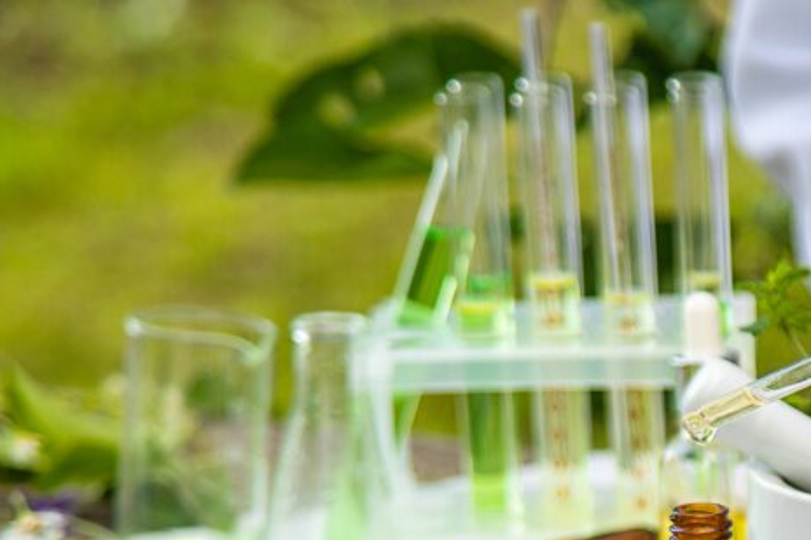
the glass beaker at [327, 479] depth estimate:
95.2 cm
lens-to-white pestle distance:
81.4 cm
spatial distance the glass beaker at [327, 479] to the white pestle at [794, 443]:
20.5 cm
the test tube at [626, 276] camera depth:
97.6 cm
